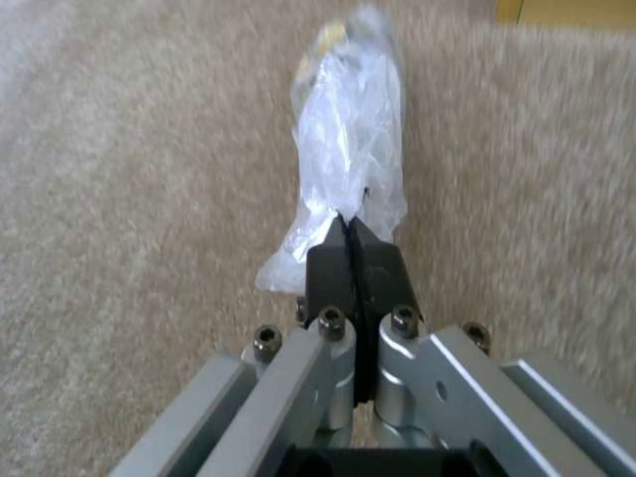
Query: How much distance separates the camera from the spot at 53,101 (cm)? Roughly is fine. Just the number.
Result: 31
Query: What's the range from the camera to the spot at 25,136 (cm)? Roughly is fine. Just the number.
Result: 29
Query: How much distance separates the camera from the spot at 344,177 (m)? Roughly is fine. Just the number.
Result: 0.14
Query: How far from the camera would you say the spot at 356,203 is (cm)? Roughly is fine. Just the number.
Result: 14
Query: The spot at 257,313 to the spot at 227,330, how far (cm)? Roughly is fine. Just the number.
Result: 2
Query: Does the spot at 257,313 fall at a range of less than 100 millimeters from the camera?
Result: No
